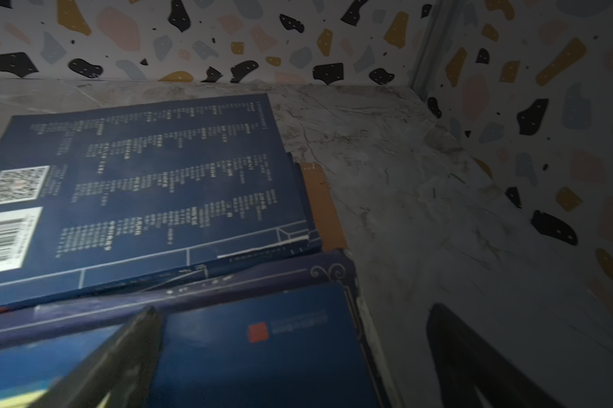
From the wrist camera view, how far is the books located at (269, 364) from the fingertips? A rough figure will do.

17 mm

